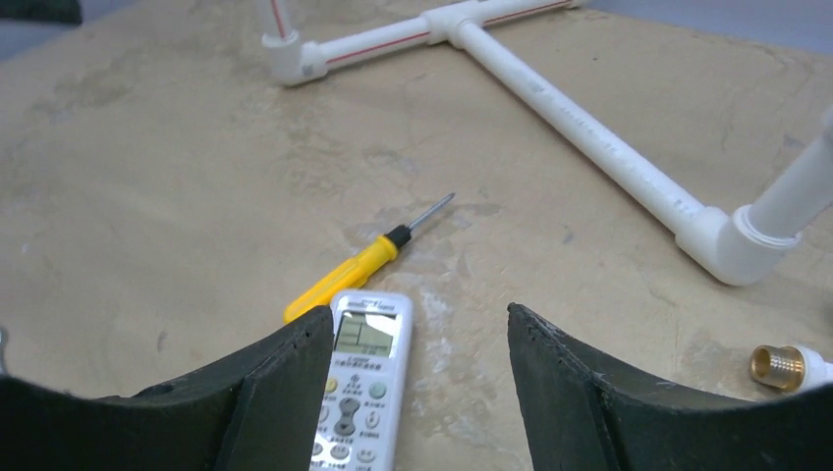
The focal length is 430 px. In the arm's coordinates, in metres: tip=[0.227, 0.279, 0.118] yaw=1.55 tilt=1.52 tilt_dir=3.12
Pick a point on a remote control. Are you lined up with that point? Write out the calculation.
Remote control: pixel (354, 446)
Spot straight below the gripper: (429, 415)
Error right in the picture ≈ -0.035 m
Error up in the picture ≈ -0.021 m
Picture right, in the arm's axes = (cos(yaw), sin(yaw)) = (cos(1.55), sin(1.55)) = (0.021, 1.000)
Picture up, in the arm's axes = (-sin(yaw), cos(yaw)) = (-1.000, 0.021)
Move = error right · picture right + error up · picture up = -0.035 · (0.021, 1.000) + (-0.021) · (-1.000, 0.021) = (0.020, -0.035) m
Target = tip + move = (0.227, 0.279) + (0.020, -0.035) = (0.247, 0.244) m
Distance to move = √(0.020² + (-0.035)²) = 0.040 m
Lined up (within 0.02 m)? 0.040 ≥ 0.02, so no
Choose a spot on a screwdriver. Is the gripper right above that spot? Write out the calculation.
Screwdriver: pixel (348, 277)
Spot straight below the gripper: (429, 415)
Error right in the picture ≈ -0.048 m
Error up in the picture ≈ 0.078 m
Picture right, in the arm's axes = (cos(yaw), sin(yaw)) = (cos(1.55), sin(1.55)) = (0.021, 1.000)
Picture up, in the arm's axes = (-sin(yaw), cos(yaw)) = (-1.000, 0.021)
Move = error right · picture right + error up · picture up = -0.048 · (0.021, 1.000) + 0.078 · (-1.000, 0.021) = (-0.079, -0.046) m
Target = tip + move = (0.227, 0.279) + (-0.079, -0.046) = (0.148, 0.233) m
Distance to move = √((-0.079)² + (-0.046)²) = 0.091 m
Lined up (within 0.02 m)? 0.091 ≥ 0.02, so no
